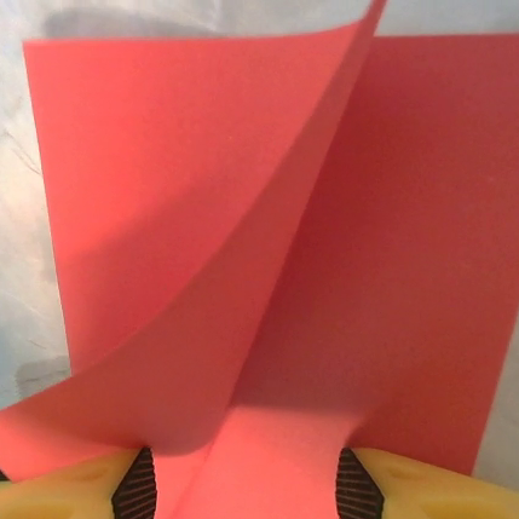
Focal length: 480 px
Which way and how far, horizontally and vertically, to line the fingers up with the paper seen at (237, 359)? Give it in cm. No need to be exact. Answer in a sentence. You point straight at the paper seen at (237, 359) after moving 0 cm to the left and 2 cm up.
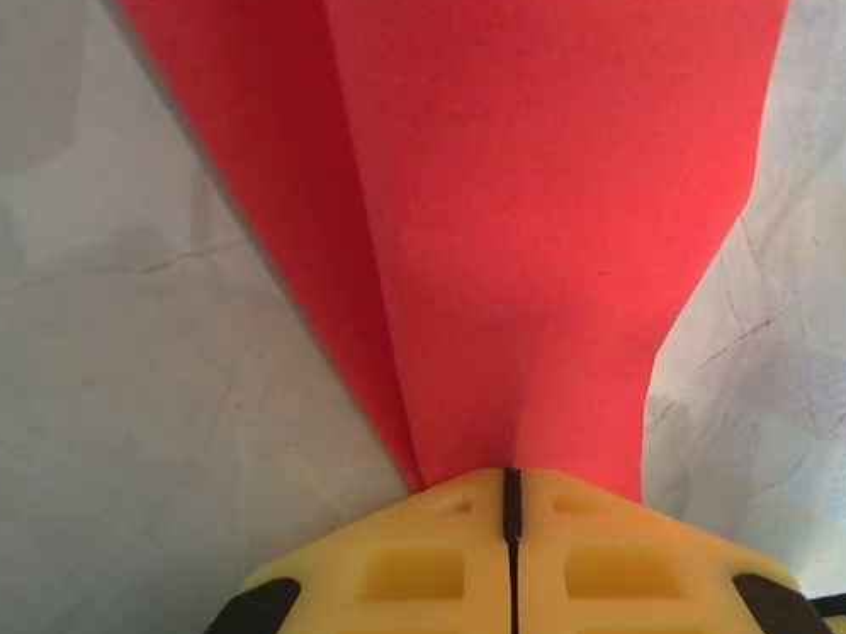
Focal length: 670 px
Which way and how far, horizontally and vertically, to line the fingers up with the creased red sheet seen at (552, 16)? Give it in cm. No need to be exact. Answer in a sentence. You point straight at the creased red sheet seen at (552, 16) after moving 0 cm to the right and 6 cm up.
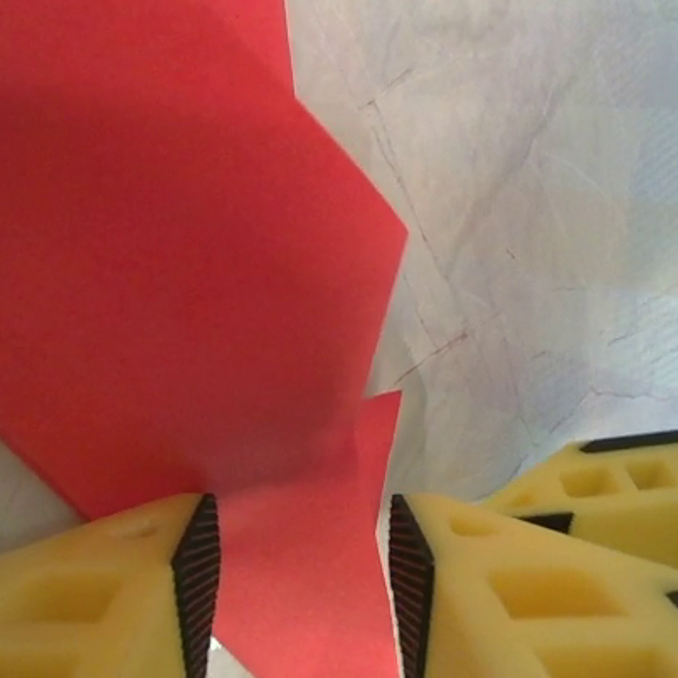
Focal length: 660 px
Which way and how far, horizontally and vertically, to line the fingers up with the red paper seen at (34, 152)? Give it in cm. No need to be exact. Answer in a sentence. You point straight at the red paper seen at (34, 152) after moving 3 cm to the left and 5 cm up.
